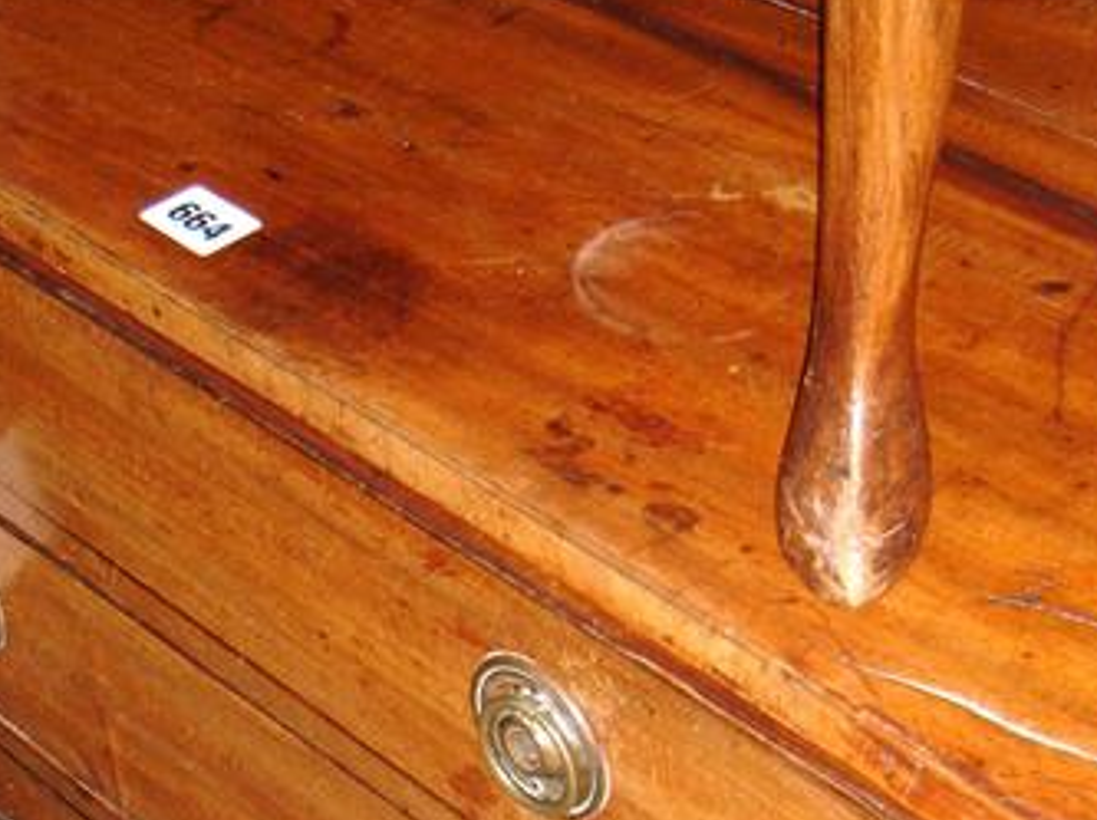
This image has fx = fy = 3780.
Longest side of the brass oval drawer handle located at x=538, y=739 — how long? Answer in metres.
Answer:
0.06 metres
